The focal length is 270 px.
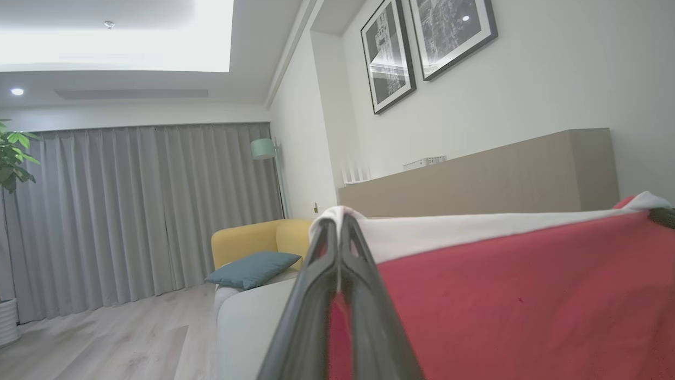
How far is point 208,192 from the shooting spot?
11.488 feet

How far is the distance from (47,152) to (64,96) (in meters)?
0.667

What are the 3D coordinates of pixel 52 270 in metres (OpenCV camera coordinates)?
(-3.148, 0.883, 2.736)

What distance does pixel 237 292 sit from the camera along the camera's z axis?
1562mm

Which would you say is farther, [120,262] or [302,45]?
[120,262]

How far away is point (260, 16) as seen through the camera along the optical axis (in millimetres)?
2249

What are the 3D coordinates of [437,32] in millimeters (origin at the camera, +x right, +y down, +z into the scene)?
(491, -777, 1318)

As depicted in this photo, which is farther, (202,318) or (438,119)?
(202,318)

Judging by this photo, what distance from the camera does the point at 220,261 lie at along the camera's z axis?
8.712 ft

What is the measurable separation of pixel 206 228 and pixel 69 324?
1.594 meters

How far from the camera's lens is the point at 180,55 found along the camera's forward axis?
2.616 metres

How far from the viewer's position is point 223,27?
2343 mm

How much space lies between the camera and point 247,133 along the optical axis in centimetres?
382.4

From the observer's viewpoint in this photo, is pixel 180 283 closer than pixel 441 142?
No

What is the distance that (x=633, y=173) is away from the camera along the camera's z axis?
2.342ft

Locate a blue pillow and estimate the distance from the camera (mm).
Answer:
(252, 267), 1702 mm

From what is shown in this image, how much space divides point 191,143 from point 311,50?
2235 mm

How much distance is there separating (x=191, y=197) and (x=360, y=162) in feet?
7.994
